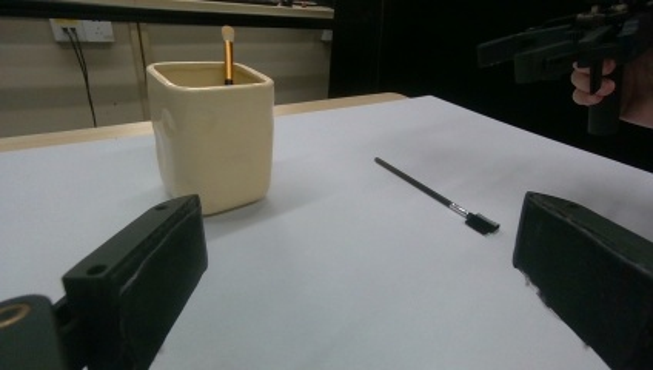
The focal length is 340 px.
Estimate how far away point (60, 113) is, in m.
1.179
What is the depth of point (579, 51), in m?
0.254
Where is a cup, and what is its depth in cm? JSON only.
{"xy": [213, 134], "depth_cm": 24.4}
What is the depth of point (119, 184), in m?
0.309
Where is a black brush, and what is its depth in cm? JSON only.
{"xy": [438, 198], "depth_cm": 35.2}
